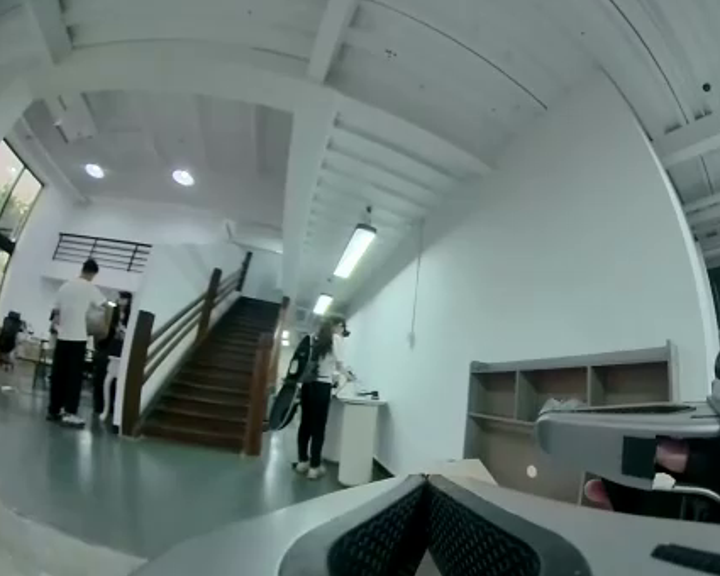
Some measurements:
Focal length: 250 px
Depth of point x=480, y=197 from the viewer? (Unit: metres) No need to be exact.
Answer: about 1.74 m
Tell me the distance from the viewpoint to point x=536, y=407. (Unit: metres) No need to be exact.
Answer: about 0.81 m
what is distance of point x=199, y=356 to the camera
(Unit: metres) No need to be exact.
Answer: about 3.70 m
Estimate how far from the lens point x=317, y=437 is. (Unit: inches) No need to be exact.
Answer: about 81 in
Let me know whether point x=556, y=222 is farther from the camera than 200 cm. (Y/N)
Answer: N
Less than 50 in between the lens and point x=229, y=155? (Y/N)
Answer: N
